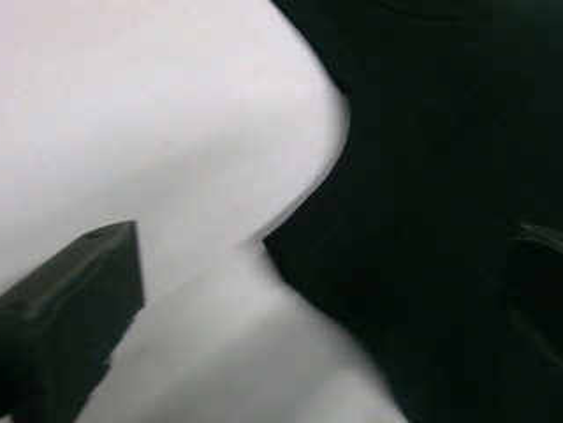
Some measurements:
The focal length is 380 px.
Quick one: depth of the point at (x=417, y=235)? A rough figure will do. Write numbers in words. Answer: Fourteen centimetres.
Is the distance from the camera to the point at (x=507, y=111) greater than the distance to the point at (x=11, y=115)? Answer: Yes.
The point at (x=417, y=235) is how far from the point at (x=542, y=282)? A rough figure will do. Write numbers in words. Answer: Six centimetres.
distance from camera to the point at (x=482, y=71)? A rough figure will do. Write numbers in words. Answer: Twenty centimetres.
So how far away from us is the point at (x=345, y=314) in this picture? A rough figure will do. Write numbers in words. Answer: Twelve centimetres.
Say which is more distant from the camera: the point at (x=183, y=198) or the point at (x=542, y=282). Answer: The point at (x=183, y=198).
